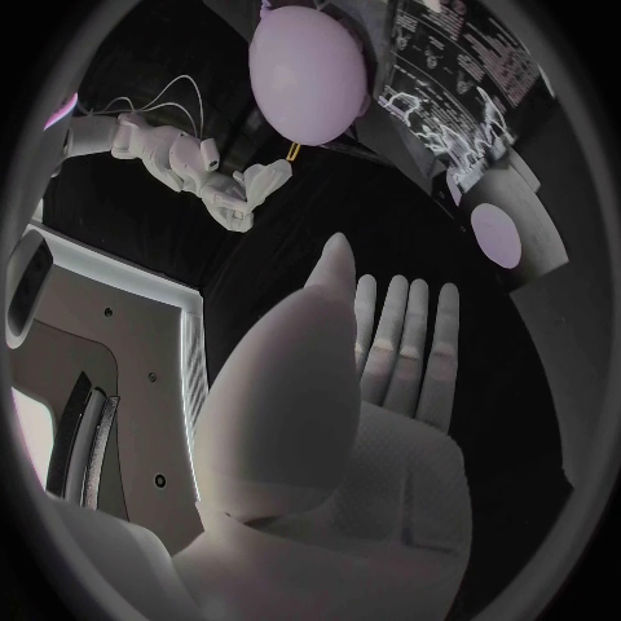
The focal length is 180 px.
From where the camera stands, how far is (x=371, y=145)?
32.9 cm

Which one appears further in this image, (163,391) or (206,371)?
(206,371)

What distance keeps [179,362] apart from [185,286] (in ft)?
2.074

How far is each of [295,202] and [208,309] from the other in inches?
43.52

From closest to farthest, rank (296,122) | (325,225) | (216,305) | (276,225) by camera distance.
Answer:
(296,122), (325,225), (276,225), (216,305)

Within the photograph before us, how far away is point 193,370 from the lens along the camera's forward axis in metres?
1.218

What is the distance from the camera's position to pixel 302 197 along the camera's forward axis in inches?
35.15

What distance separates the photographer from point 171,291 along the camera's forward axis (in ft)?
4.323

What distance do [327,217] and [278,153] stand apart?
721 millimetres

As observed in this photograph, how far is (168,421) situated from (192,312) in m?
0.805

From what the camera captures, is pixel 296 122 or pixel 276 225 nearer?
pixel 296 122

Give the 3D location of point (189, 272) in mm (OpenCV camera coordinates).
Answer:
(-1175, -295, 1430)

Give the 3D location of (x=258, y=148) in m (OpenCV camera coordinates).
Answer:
(-0.389, -0.939, 1.027)

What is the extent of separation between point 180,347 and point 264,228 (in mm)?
1048

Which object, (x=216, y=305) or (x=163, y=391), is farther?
(x=216, y=305)

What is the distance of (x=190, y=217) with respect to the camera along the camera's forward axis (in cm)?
112.3

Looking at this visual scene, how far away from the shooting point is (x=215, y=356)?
1.253 metres

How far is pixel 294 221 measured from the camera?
0.909 m

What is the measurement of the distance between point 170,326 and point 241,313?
747 mm

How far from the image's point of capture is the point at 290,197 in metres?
0.956

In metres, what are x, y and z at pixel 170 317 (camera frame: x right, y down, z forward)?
(-1.229, 0.048, 1.230)

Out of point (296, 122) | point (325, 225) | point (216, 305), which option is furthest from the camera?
point (216, 305)

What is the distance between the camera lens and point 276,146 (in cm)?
106.6
